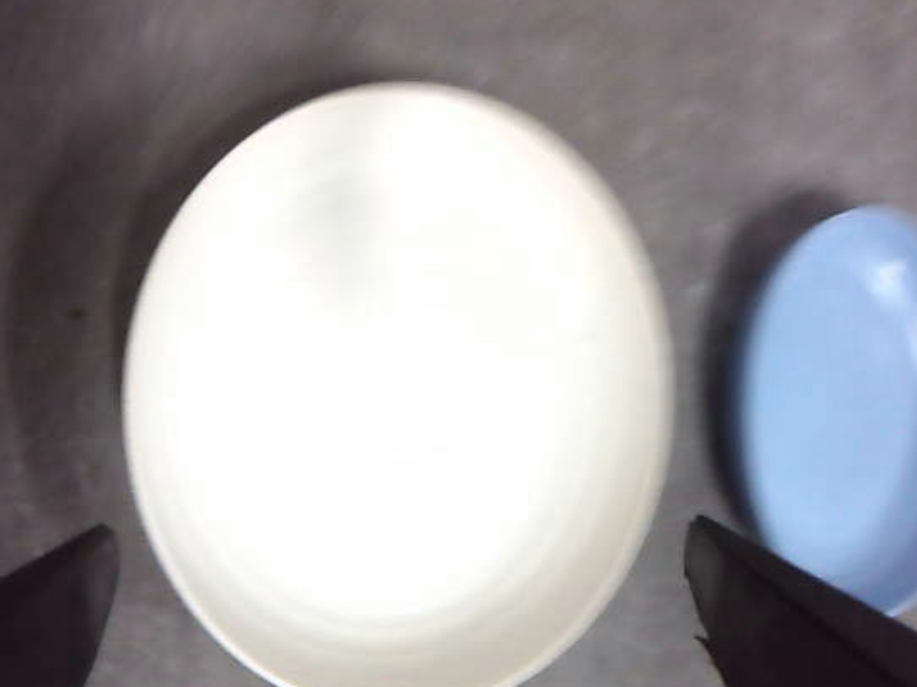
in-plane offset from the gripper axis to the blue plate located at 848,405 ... 22.3 cm right; 8.8 cm down.
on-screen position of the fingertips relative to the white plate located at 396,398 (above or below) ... Below.
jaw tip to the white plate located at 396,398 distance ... 15.3 cm.
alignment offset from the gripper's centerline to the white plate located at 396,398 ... 0.4 cm left; 3.9 cm down.
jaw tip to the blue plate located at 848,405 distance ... 34.9 cm.
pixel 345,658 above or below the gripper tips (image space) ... Below.
